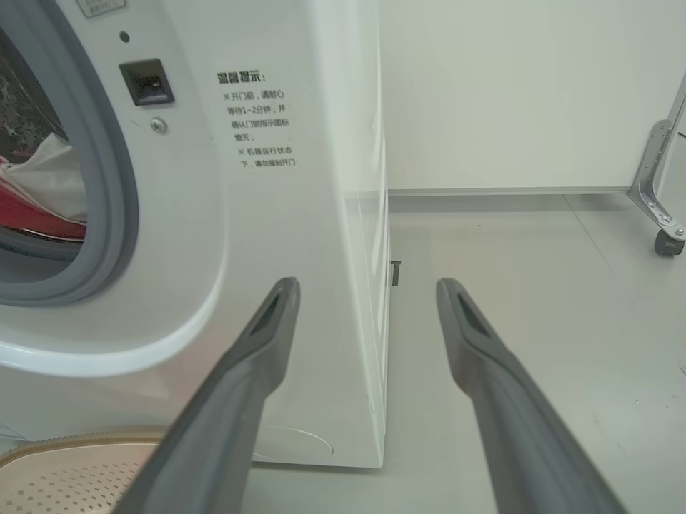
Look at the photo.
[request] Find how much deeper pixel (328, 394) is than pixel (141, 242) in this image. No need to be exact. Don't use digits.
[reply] sixty-six millimetres
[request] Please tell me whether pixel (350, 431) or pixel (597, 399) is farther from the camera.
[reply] pixel (597, 399)
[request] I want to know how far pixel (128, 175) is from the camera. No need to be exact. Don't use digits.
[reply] two hundred eighteen millimetres
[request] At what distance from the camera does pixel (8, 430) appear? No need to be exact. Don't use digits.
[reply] four hundred fifty-eight millimetres
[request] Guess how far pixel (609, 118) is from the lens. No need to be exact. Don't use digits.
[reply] seven hundred one millimetres
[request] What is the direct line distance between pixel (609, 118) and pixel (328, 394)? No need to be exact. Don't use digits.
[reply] seven hundred eighty-nine millimetres
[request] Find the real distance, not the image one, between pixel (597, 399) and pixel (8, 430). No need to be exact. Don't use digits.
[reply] eight hundred twenty-three millimetres
